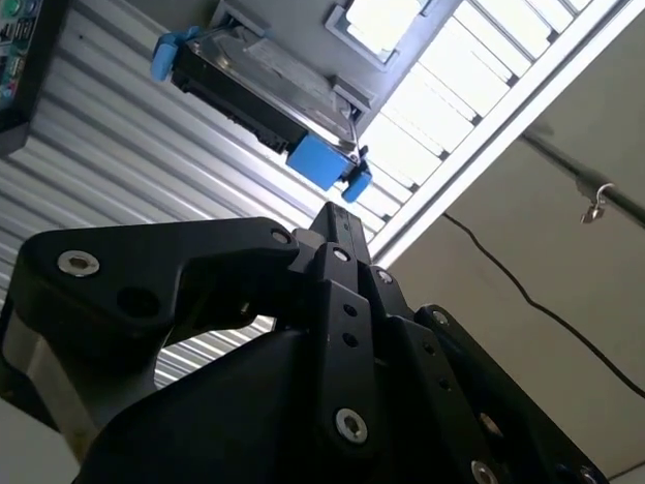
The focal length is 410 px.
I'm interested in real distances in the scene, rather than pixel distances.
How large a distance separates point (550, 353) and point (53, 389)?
148.6cm

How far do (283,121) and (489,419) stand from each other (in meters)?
0.16

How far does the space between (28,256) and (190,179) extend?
328 mm

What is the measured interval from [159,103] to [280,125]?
0.20 metres

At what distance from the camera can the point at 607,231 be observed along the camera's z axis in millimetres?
898

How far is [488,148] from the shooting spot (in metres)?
0.36

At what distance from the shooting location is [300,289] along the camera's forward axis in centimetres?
11.1

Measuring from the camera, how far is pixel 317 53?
31.4 centimetres

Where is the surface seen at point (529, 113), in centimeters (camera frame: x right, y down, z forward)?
(17.5, -10.9, 34.2)

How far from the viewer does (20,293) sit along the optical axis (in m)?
0.07

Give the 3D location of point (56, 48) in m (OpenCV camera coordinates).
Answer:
(-0.209, -0.152, 0.317)

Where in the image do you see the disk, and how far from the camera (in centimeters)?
[267,91], 19.5 centimeters

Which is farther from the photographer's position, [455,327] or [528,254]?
[528,254]

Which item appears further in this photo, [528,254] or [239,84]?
[528,254]

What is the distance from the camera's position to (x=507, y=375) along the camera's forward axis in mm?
100

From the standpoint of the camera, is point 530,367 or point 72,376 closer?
point 72,376

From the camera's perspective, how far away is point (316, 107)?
22.7 cm

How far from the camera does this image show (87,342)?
0.217ft
